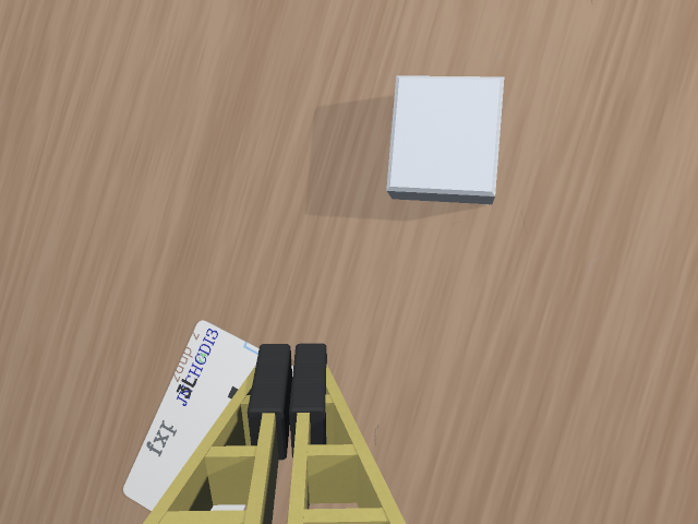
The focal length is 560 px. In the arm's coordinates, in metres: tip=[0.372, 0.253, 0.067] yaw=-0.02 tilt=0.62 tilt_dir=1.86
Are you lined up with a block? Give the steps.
Block: pixel (445, 139)
Spot straight below the gripper: (369, 335)
Error right in the picture ~ 0.033 m
Error up in the picture ~ 0.076 m
Picture right, in the arm's axes = (cos(yaw), sin(yaw)) = (cos(-0.02), sin(-0.02)) = (1.000, -0.020)
Picture up, in the arm's axes = (-sin(yaw), cos(yaw)) = (0.020, 1.000)
Move = error right * picture right + error up * picture up = 0.033 * (1.000, -0.020) + 0.076 * (0.020, 1.000) = (0.035, 0.075) m
Target = tip + move = (0.372, 0.253) + (0.035, 0.075) = (0.407, 0.328) m
Distance to move = sqrt(0.035**2 + 0.075**2) = 0.083 m
Lined up (within 0.02 m)? 0.083 >= 0.02, so no
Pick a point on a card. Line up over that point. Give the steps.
Card: pixel (190, 411)
Spot straight below the gripper: (369, 335)
Error right in the picture ~ -0.080 m
Error up in the picture ~ -0.033 m
Picture right, in the arm's axes = (cos(yaw), sin(yaw)) = (cos(-0.02), sin(-0.02)) = (1.000, -0.020)
Picture up, in the arm's axes = (-sin(yaw), cos(yaw)) = (0.020, 1.000)
Move = error right * picture right + error up * picture up = -0.080 * (1.000, -0.020) + (-0.033) * (0.020, 1.000) = (-0.081, -0.031) m
Target = tip + move = (0.372, 0.253) + (-0.081, -0.031) = (0.291, 0.222) m
Distance to move = sqrt((-0.081)**2 + (-0.031)**2) = 0.087 m
Already lined up (within 0.02 m)? 0.087 >= 0.02, so no
